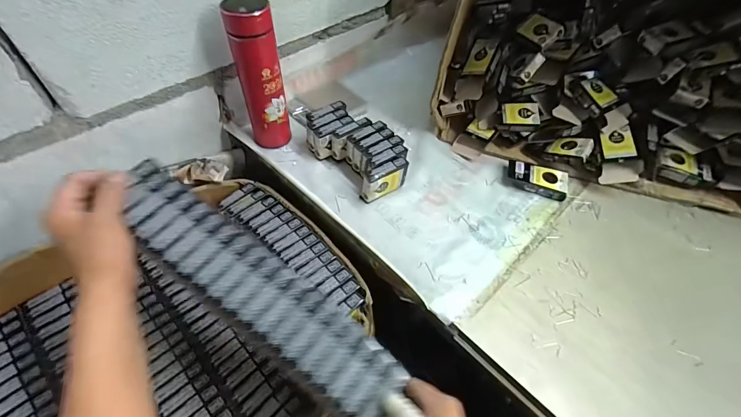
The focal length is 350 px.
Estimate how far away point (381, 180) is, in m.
0.54
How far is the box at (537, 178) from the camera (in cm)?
60.0
